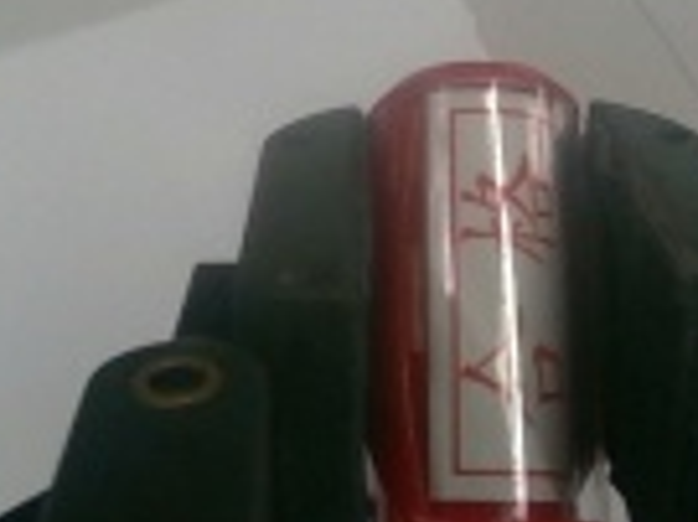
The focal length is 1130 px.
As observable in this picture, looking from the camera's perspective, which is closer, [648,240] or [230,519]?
[230,519]

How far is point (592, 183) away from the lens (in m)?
0.096

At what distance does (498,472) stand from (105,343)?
0.407 feet

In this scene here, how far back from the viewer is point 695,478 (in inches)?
3.01

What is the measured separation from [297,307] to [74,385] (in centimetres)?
12.8

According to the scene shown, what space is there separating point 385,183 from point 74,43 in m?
0.143

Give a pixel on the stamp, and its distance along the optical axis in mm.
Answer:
(478,297), 90 mm

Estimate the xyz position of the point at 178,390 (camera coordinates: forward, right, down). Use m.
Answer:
(0.072, -0.011, 0.008)

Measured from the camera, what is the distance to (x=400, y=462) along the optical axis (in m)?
0.088

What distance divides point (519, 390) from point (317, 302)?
0.021 m

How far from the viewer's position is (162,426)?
0.067 metres

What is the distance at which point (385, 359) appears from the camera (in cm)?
9.1

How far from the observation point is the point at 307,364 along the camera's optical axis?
0.077 meters

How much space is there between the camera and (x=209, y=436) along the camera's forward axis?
0.066 m

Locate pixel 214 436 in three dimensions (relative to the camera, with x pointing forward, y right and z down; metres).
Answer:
(0.066, -0.008, 0.010)

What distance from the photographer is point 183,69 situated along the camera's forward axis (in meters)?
0.221
